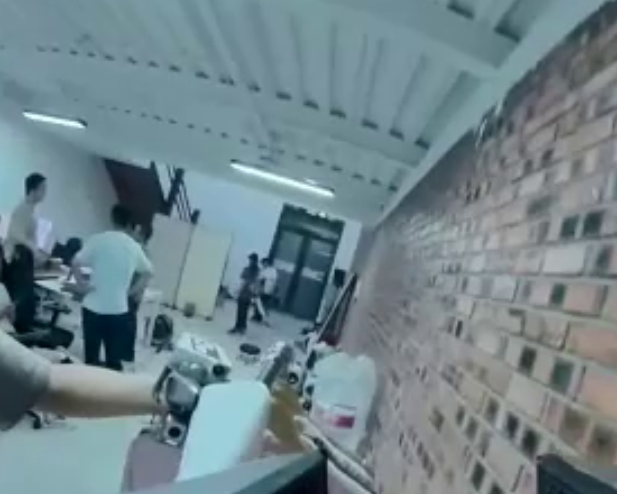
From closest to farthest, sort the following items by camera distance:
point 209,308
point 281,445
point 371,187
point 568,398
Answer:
point 568,398 → point 281,445 → point 371,187 → point 209,308

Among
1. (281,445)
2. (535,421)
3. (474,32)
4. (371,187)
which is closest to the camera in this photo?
(535,421)

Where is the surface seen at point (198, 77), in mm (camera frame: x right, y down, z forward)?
(-997, -1441, 2959)

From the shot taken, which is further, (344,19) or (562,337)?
(344,19)

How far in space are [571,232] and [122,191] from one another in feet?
24.243

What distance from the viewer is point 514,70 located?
96.0 centimetres

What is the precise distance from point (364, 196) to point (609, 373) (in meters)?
3.998

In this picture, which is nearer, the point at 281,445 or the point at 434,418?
the point at 281,445

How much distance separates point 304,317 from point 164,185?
3975mm

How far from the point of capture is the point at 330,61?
208.2 centimetres

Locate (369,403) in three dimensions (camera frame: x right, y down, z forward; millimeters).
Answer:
(245, 706, 1436)

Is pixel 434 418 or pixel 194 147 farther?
pixel 194 147

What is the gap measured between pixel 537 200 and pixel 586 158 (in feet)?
0.499

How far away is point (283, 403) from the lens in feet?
1.785

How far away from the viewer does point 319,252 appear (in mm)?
5401

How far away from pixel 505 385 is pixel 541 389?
0.349 feet

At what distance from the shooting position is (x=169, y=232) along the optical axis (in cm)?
675.2

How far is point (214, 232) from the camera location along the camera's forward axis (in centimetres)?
670.1

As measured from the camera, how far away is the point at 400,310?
1.567 metres

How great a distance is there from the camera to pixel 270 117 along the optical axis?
115.28 inches

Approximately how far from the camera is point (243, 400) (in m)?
0.366

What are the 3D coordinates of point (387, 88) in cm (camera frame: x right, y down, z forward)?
(45.9, -104.6, 213.0)

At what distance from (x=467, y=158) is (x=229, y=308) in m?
5.764
